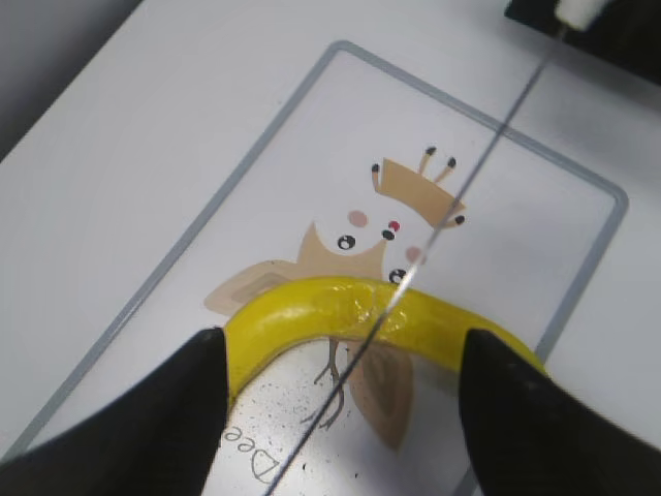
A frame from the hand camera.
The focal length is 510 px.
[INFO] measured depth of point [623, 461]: 2.7 inches
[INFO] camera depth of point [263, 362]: 11.0 inches
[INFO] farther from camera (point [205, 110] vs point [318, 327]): Point [205, 110]
